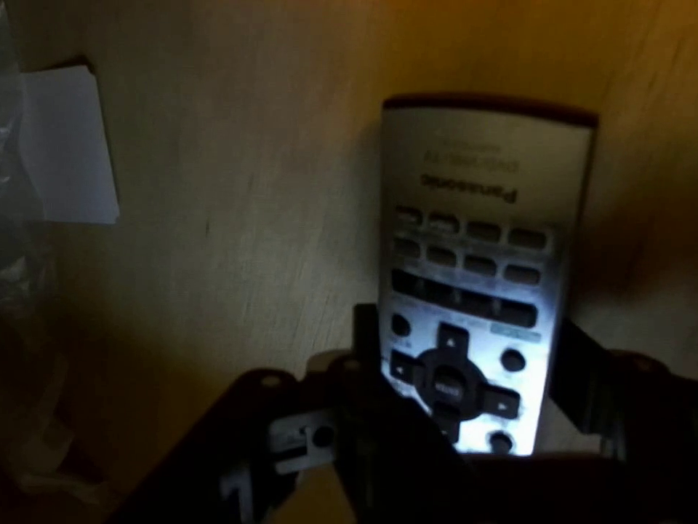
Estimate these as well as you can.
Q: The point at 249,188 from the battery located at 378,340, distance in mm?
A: I can't tell, because I don't see any battery.
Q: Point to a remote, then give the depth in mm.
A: 472,204, 122 mm
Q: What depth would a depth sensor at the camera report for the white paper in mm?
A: 213 mm.
